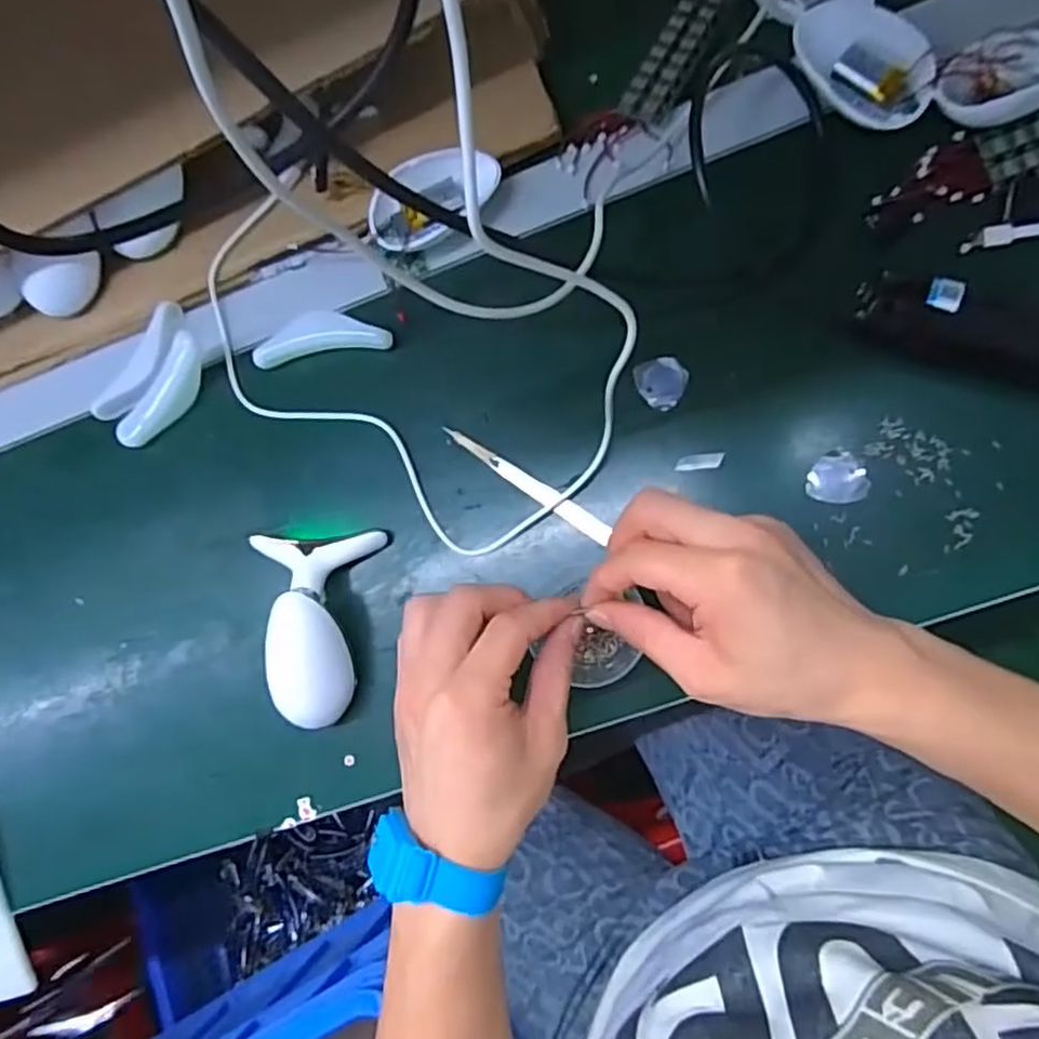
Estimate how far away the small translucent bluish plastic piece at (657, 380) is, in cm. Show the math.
Edges: (632, 378), (689, 378)
Real size ≈ 3.4 cm
Apparent size = 689 − 632 = 57 px
Focal length ≈ 730 px
Distance from the camera = focal length × real size ÷ apparent size = 730 × 3.4 ÷ 57 = 43.5 cm
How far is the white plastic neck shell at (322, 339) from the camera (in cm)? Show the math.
Edges: (251, 355), (391, 332)
Real size ≈ 8.9 cm
Apparent size = √((391 − 251)² + (355 − 332)²) = 142 px
Distance from the camera = focal length × real size ÷ apparent size = 730 × 8.9 ÷ 142 = 45.8 cm
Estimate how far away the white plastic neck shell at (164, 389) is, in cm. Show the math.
Edges: (193, 335), (122, 445)
Real size ≈ 8.5 cm
Apparent size = √((193 − 122)² + (445 − 335)²) = 131 px
Distance from the camera = focal length × real size ÷ apparent size = 730 × 8.5 ÷ 131 = 47.4 cm
